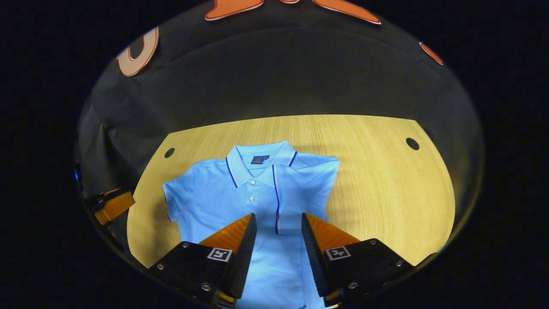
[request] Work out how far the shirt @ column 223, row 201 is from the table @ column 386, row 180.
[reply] Approx. 34.3 cm.
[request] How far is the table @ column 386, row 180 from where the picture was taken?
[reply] Approx. 21.6 cm.
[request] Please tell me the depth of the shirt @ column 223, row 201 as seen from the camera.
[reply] Approx. 25.5 cm.
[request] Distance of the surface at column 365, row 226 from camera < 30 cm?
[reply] Yes.
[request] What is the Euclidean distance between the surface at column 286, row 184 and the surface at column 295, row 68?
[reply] Approx. 28.4 cm.
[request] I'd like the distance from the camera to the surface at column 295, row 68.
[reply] Approx. 24.7 cm.
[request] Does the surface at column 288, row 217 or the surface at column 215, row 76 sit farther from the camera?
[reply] The surface at column 215, row 76.
